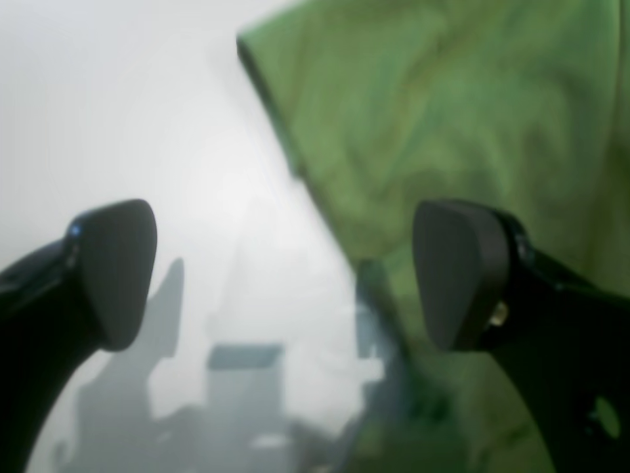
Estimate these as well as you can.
1. Need depth of the point at (x=138, y=129) from the camera. I need it in cm. Just the number.
16.4
2. how far apart the point at (x=217, y=318) and the point at (x=143, y=52)
I need it in cm. Just the number.
13.4
3. Give me the range from the camera to the point at (x=143, y=52). I need it in cm. Just the number.
16.9
4. What depth would a depth sensor at the camera report for the point at (x=273, y=292) (cm)? Just the number.
16.6
5. Estimate the camera's range to the point at (x=108, y=154). I need it in cm. Just the number.
16.1
6. What is the distance between the camera and the point at (x=314, y=71) (cm)? Just the number.
17.6
7. what is distance of the point at (x=217, y=318) to the camera
I need it in cm. Just the number.
16.1
8. If you stretched a string from the point at (x=138, y=129) straight to the point at (x=273, y=292), how long would it be (cm)? Just the number.
10.0
